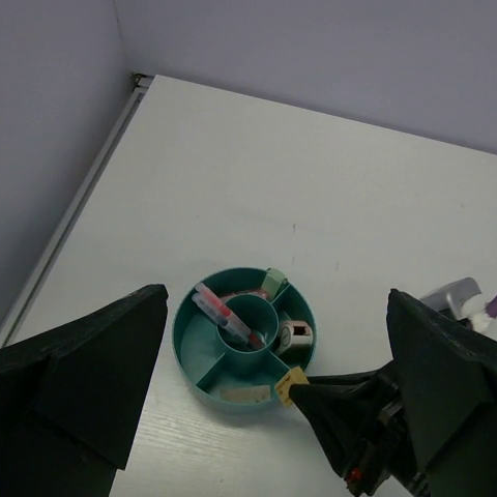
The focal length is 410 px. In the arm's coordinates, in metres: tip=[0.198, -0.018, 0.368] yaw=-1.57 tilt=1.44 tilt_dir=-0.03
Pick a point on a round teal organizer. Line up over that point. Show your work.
Round teal organizer: at (218, 368)
Spot straight below the gripper: (229, 434)
Error right in the image ≈ -0.018 m
Error up in the image ≈ 0.055 m
Image right, in the arm's axes = (cos(yaw), sin(yaw)) = (cos(-1.57), sin(-1.57)) = (0.001, -1.000)
Image up, in the arm's axes = (-sin(yaw), cos(yaw)) = (1.000, 0.001)
Move = error right * image right + error up * image up = -0.018 * (0.001, -1.000) + 0.055 * (1.000, 0.001) = (0.055, 0.018) m
Goal = tip + move = (0.198, -0.018) + (0.055, 0.018) = (0.253, 0.000) m
Distance to move = sqrt(0.055^2 + 0.018^2) = 0.058 m
Lined up before moving (within 0.02 m)? 0.058 >= 0.02, so no
